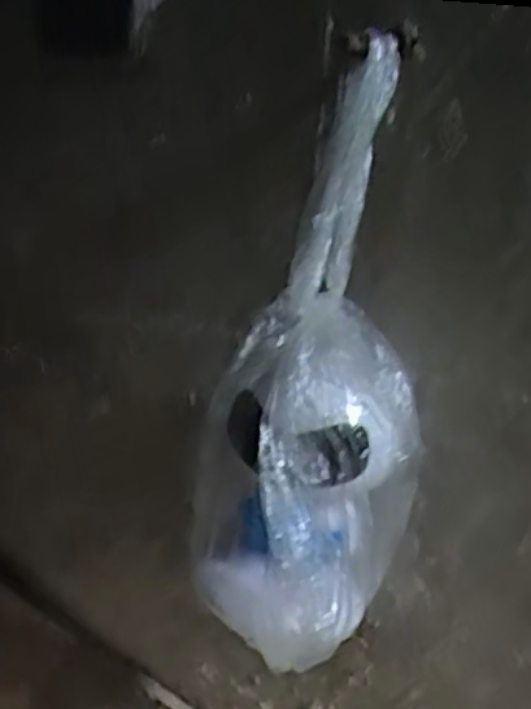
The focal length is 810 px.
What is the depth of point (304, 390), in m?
0.277
